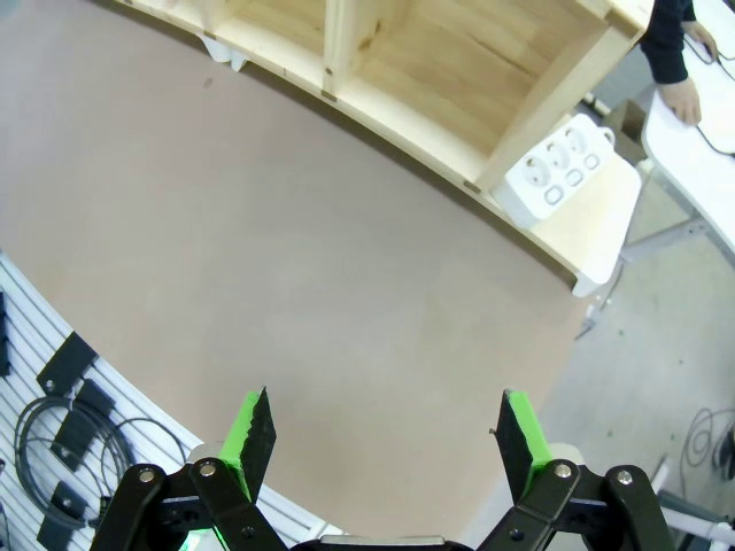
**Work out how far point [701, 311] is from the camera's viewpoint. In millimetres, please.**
1622

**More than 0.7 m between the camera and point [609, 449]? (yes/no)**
Yes.

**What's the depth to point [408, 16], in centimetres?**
45.3

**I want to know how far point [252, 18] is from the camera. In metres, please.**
0.438

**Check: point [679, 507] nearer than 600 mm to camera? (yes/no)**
No.

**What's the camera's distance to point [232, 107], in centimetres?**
49.0

